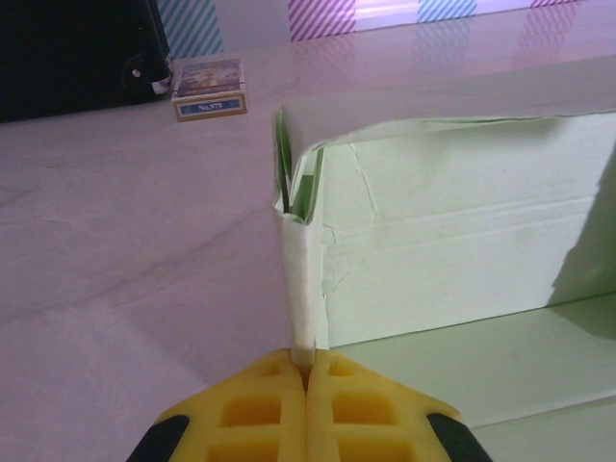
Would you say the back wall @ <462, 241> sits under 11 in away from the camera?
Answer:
Yes.
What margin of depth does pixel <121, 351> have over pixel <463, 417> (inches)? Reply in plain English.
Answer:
Roughly 1.2 in.
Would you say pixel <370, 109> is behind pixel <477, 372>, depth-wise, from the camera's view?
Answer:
No.
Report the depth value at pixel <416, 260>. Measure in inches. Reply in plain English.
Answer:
4.8 in, roughly.
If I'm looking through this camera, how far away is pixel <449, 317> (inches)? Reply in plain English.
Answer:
Approximately 5.7 in.
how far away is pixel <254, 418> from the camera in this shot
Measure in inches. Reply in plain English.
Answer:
Pixel <254, 418> sits about 2.8 in away.
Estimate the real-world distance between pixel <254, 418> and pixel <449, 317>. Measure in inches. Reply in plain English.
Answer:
3.9 in
